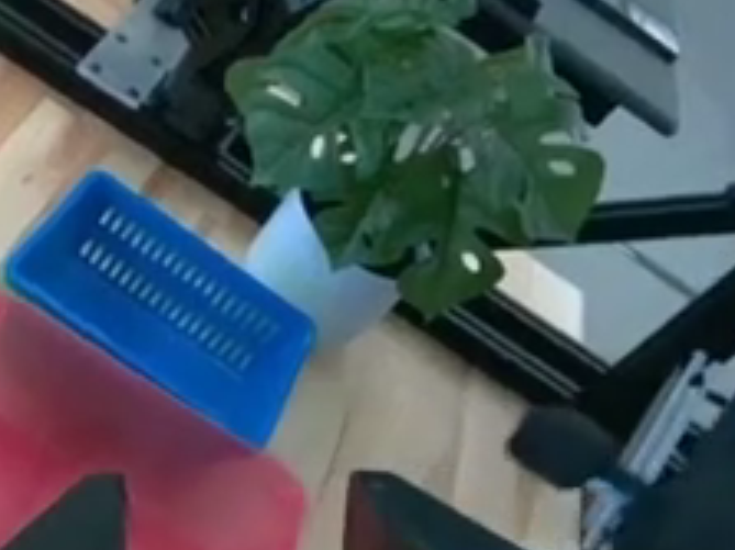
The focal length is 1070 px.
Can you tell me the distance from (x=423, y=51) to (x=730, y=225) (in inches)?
10.15

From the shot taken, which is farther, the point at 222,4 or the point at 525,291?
the point at 525,291

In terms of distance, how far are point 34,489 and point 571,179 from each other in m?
0.31

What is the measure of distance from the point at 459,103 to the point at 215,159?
0.23 metres

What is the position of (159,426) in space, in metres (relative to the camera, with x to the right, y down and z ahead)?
(-0.102, 0.074, 0.512)

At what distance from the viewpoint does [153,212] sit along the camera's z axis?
57.6 centimetres

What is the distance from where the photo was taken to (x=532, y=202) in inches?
21.99

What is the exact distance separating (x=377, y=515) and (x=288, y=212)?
0.55 m

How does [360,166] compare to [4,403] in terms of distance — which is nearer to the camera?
[4,403]

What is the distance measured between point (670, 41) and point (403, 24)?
32.42 inches

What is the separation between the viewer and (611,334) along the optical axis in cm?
253.7

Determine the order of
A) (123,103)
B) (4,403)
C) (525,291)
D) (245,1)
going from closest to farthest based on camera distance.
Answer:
(4,403) → (245,1) → (123,103) → (525,291)

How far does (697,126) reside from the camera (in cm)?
397.9

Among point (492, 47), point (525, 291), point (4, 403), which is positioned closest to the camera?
point (4, 403)

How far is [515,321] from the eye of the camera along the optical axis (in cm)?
83.1

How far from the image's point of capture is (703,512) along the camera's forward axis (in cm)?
47.2

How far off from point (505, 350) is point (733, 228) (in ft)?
0.56

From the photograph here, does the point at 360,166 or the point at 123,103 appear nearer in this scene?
the point at 360,166

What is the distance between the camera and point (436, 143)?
549 mm

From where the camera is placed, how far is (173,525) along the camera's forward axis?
1.733 feet

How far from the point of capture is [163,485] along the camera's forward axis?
52.8 cm

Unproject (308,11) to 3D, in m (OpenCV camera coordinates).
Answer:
(-0.038, -0.156, 0.646)

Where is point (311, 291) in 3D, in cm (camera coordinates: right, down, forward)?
(-3.4, 1.0, 61.9)
